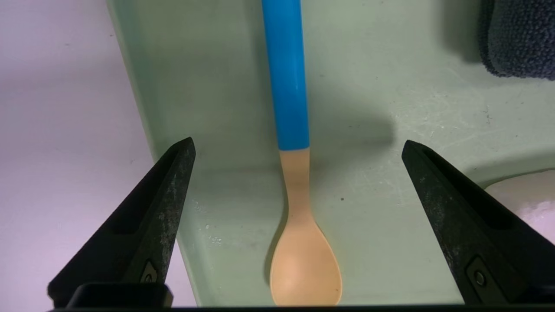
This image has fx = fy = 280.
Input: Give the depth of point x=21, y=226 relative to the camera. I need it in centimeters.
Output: The camera is 16.2 centimeters from point x=21, y=226.
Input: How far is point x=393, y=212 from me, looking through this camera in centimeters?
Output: About 15.0 centimeters from the camera.
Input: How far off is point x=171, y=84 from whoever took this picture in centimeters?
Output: Close to 13.0 centimeters.
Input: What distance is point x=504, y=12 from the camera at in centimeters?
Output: 9.7 centimeters from the camera.
